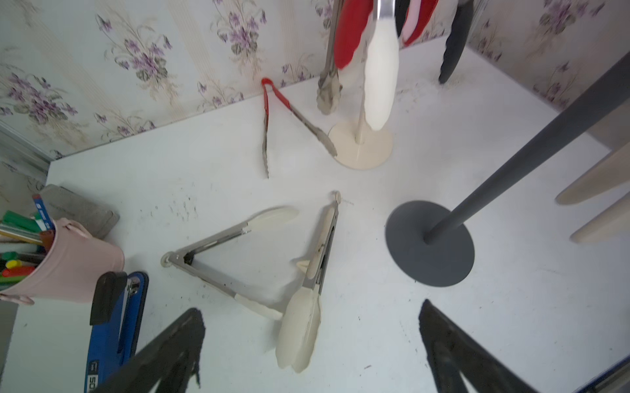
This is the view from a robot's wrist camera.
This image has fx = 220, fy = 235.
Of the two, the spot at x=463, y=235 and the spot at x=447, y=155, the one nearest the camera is the spot at x=463, y=235.
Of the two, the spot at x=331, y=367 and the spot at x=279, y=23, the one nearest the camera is the spot at x=331, y=367.
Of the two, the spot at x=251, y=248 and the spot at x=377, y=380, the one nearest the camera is the spot at x=377, y=380.
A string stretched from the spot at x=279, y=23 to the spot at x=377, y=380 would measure 65.5 cm.
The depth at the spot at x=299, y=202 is 41.9 cm.
